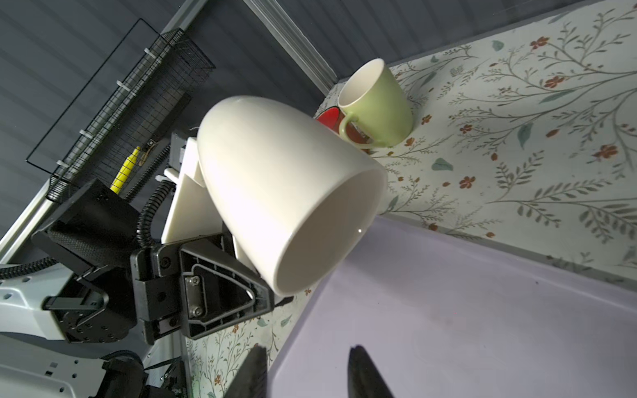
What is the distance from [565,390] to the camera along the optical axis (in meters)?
0.181

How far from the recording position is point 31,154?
1.742 feet

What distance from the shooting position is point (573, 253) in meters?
0.218

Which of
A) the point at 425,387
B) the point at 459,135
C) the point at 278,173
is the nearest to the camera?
the point at 278,173

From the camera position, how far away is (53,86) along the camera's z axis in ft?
1.794

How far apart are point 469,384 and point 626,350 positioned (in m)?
0.095

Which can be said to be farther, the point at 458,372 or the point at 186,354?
the point at 186,354

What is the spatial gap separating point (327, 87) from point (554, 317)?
76.4cm

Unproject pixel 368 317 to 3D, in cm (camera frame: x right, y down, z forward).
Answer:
(5.5, 12.4, 30.7)

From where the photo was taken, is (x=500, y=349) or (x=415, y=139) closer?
(x=500, y=349)

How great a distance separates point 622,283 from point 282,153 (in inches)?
9.47

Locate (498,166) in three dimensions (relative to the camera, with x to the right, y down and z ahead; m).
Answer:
(0.190, -0.032, 0.300)

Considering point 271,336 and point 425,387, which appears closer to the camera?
point 425,387

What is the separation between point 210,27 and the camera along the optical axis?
67.5 cm

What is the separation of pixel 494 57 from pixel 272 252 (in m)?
0.430

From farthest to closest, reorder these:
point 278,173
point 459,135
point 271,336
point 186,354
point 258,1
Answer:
point 258,1 → point 186,354 → point 271,336 → point 459,135 → point 278,173

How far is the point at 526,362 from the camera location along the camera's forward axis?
20.0 cm

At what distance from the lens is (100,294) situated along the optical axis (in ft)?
0.817

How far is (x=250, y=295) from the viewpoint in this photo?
0.175m

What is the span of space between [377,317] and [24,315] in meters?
0.346

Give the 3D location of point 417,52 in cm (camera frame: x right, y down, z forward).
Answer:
(20.4, -28.4, 58.3)

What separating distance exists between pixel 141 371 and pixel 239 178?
49.0 centimetres

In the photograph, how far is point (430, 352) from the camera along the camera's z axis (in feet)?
0.805
